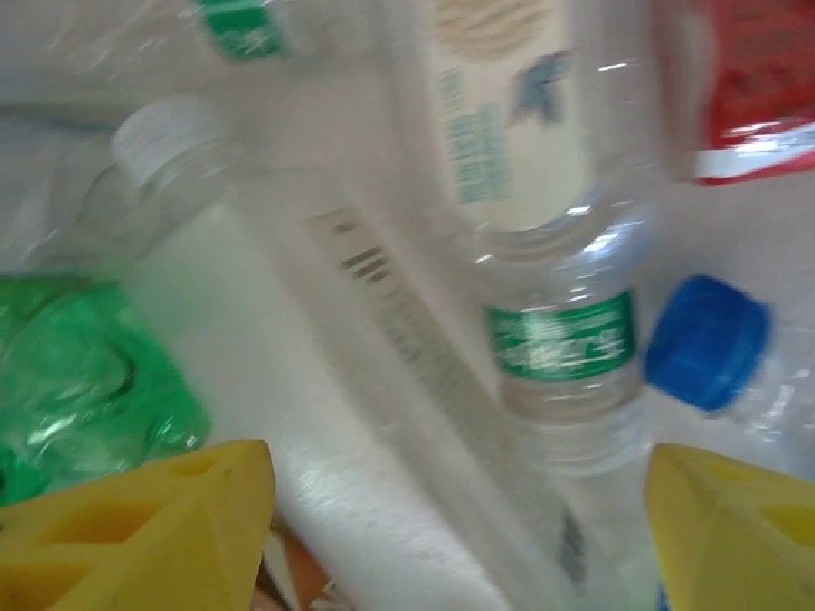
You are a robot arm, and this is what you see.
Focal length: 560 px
**Question:** Of the red pack and the white cap at pixel (x=175, y=126), which one is closer to the gripper's fingertips?
**Answer:** The red pack.

**Question:** one word, left or right: which side of the red pack is the green bottle on in the picture?
**Answer:** Left.

**Question:** If someone slid the green bottle over to the red pack, would it travel up or down in the frame?
**Answer:** Up.

